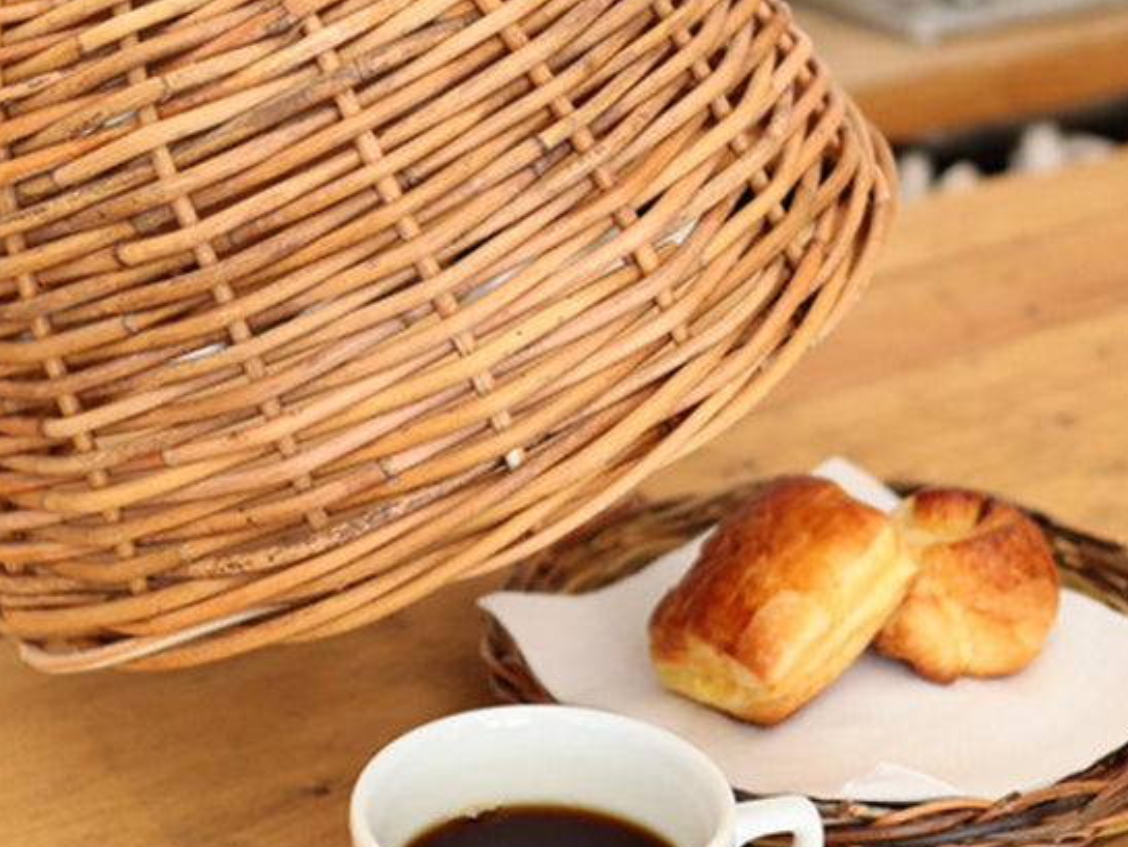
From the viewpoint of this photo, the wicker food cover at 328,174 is 0.737 meters away.
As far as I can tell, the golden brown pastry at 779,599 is 0.822 meters from the camera.
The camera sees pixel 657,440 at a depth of 0.763 meters.
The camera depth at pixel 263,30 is 0.744 meters.
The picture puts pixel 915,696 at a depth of 0.843 meters.
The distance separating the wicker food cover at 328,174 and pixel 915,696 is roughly 0.240 meters.
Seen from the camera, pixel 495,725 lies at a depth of 0.741 meters.
